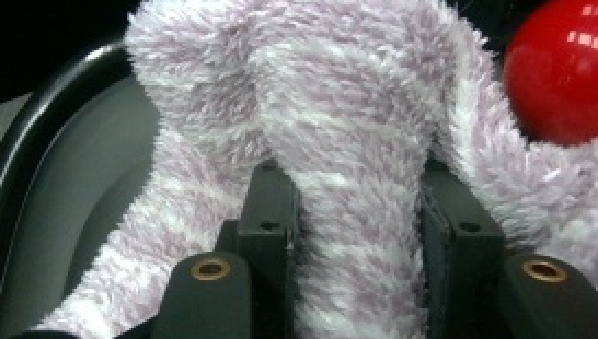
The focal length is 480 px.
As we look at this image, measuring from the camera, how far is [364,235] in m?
0.088

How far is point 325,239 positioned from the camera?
9.0 cm

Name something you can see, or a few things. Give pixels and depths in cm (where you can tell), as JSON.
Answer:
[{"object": "towel", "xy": [347, 165], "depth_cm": 9.1}, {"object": "red ball", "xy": [596, 62]}]

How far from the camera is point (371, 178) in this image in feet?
0.297

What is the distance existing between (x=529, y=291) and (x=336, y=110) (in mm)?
45

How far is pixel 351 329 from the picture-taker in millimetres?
83

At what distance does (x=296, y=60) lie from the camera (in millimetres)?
92

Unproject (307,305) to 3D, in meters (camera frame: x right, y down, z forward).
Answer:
(0.002, 0.025, 0.086)

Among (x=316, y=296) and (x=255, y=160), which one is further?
(x=255, y=160)

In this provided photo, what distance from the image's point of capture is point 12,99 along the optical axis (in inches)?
46.05

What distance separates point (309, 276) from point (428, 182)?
0.030 m

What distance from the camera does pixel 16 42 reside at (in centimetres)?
108.1

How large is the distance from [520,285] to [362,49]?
0.163 feet

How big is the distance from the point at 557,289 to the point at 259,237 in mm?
44

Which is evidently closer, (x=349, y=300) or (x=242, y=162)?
(x=349, y=300)

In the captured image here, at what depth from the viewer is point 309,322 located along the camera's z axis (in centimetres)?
8.5

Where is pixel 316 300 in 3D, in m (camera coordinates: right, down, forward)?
(0.003, 0.024, 0.086)
